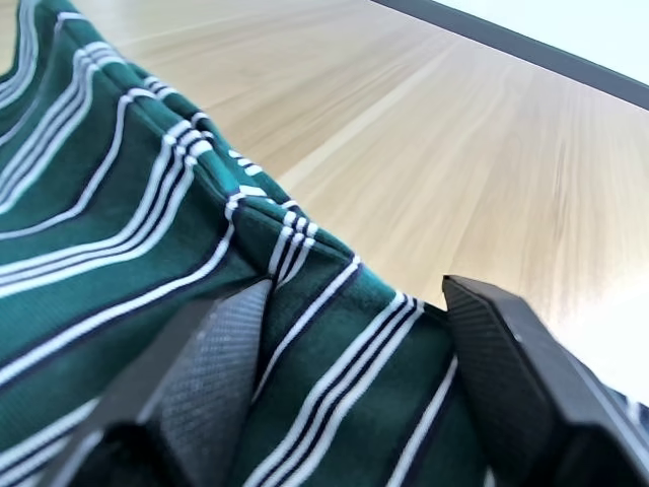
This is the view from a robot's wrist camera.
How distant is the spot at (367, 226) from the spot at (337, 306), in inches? My estimate is 2.8 inches.
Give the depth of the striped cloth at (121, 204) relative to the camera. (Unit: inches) Around 4.3 inches.
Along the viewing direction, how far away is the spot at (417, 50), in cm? Estimated at 34.7 centimetres.
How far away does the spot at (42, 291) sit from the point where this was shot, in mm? Somewhere near 83 millimetres.
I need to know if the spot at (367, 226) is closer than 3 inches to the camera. no
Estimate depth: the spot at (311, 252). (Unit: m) The spot at (311, 252) sits about 0.098 metres away.
